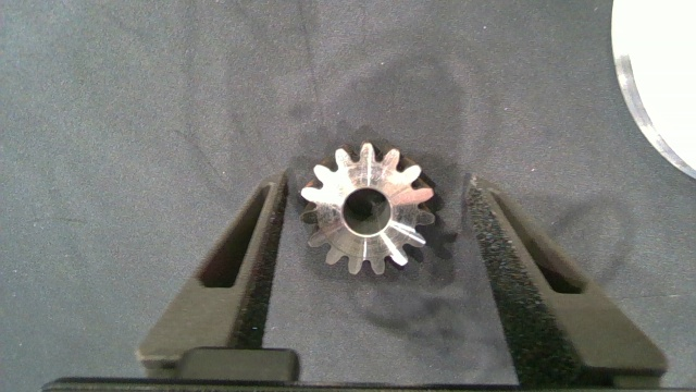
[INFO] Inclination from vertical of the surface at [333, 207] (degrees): 84
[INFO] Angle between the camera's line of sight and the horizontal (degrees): 78
